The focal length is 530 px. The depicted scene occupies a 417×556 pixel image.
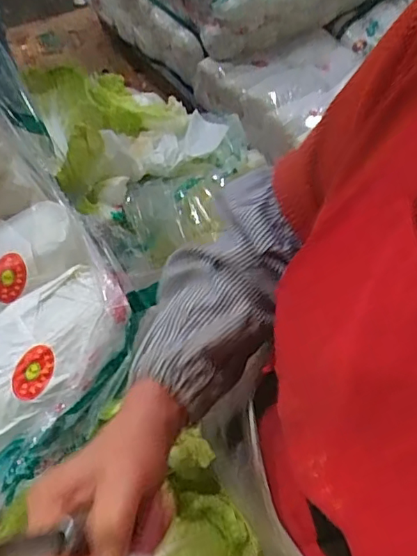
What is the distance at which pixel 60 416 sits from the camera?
419mm

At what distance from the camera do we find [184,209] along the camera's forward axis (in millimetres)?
754

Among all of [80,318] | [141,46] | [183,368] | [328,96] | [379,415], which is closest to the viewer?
[379,415]

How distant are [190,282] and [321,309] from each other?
0.512 ft

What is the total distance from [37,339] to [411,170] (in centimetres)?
34.1

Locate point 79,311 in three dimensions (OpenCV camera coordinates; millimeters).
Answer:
(-114, 30, 475)

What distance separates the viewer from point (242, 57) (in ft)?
5.011

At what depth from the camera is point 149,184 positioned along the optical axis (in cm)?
79.7

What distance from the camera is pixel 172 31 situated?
5.400ft

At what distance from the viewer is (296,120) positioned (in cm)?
144.8

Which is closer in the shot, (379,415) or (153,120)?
(379,415)

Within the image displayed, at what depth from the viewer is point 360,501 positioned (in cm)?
26.0

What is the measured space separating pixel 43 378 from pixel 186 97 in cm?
142.8

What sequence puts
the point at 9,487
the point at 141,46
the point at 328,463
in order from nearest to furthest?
1. the point at 328,463
2. the point at 9,487
3. the point at 141,46

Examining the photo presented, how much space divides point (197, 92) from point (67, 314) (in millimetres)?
1243

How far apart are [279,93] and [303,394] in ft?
4.360

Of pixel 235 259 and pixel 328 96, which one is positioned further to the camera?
pixel 328 96

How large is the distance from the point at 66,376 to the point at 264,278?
0.189 meters

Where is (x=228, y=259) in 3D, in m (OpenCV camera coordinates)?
(0.016, -0.014, 0.411)

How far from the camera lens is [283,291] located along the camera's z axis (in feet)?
1.090

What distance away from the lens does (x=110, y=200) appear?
799mm

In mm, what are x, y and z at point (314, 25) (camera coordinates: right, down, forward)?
(316, -748, 1604)

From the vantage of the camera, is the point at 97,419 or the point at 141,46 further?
the point at 141,46
